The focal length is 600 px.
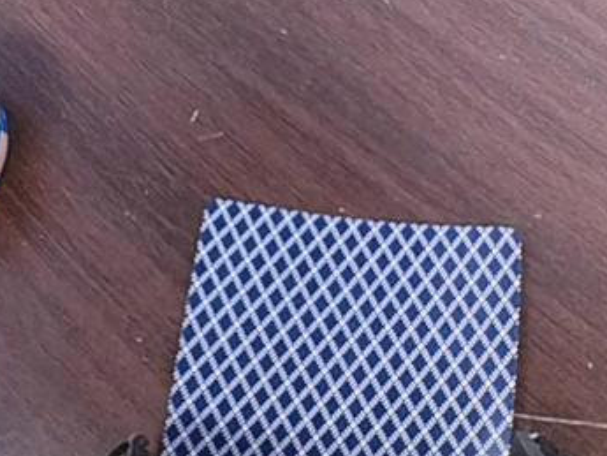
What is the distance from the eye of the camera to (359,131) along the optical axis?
123 mm

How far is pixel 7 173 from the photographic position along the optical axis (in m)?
0.120

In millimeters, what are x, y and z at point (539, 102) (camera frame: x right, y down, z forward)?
(53, -27, 126)

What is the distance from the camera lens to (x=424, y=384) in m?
0.105

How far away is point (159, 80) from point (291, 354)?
66 mm

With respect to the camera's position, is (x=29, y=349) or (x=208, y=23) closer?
(x=29, y=349)

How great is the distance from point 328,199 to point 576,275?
0.176 feet

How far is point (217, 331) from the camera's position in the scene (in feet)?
0.360

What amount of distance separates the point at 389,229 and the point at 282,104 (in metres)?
0.036

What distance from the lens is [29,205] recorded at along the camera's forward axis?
4.65 inches

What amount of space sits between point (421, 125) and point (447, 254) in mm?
29

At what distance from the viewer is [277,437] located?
0.103 meters

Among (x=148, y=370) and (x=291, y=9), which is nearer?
(x=148, y=370)

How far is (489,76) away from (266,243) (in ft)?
0.207

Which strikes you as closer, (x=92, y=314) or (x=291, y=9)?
(x=92, y=314)

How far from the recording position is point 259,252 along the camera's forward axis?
0.374 feet

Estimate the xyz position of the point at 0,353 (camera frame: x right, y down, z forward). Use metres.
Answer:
(-0.061, 0.026, 0.109)

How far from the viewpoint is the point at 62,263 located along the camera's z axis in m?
0.115

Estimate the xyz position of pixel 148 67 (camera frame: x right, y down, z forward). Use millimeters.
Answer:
(-35, -35, 128)

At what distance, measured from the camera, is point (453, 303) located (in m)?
0.109
